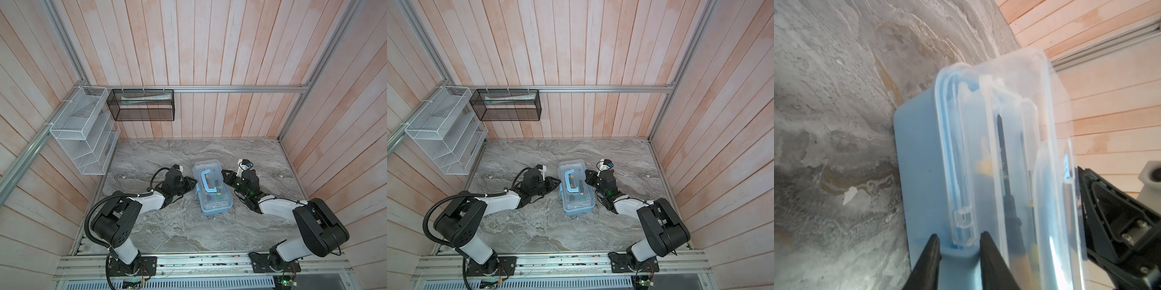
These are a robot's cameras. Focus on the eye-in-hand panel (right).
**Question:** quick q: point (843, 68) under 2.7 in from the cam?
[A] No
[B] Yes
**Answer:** A

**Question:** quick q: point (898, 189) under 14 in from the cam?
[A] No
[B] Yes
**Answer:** B

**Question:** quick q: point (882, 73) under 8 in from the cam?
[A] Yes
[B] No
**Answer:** A

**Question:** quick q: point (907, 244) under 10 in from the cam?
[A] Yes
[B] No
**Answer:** A

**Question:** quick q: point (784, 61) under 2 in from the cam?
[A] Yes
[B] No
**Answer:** B

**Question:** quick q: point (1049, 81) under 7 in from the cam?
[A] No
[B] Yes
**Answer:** B

